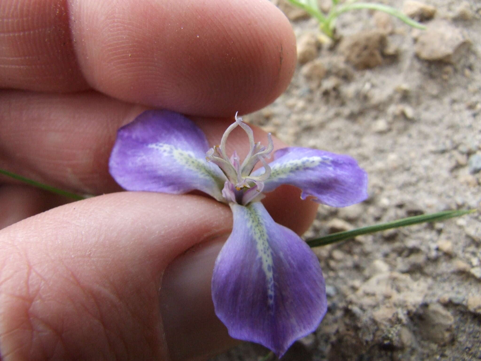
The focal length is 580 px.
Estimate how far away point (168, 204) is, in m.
0.09
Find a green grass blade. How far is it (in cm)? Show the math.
Pixel: (387, 226)
Opposite edges: (308, 242), (475, 209)
Span in pixels = √((475 − 308)² + (242 − 209)²) = 170 px
True span ≈ 2.6 cm
Distance = focal length × true span / span in pixels = 580 × 2.6 / 170 = 8.9 cm
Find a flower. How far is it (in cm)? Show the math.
Pixel: (255, 243)
Opposite edges: (155, 110), (323, 316)
Span in pixels = √((323 − 155)² + (316 − 110)²) = 266 px
True span ≈ 4.1 cm
Distance = focal length × true span / span in pixels = 580 × 4.1 / 266 = 8.9 cm
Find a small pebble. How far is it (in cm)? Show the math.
Pixel: (442, 43)
Opposite edges: (416, 43), (470, 44)
Span in pixels = √((470 − 416)² + (44 − 43)²) = 54 px
True span ≈ 1.0 cm
Distance = focal length × true span / span in pixels = 580 × 1.0 / 54 = 10.7 cm
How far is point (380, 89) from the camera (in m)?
0.11
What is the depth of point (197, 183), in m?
0.09
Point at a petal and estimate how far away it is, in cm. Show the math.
Pixel: (266, 282)
Opposite edges: (243, 206), (286, 349)
Span in pixels = √((286 − 243)² + (349 − 206)²) = 149 px
True span ≈ 2.1 cm
Distance = focal length × true span / span in pixels = 580 × 2.1 / 149 = 8.2 cm
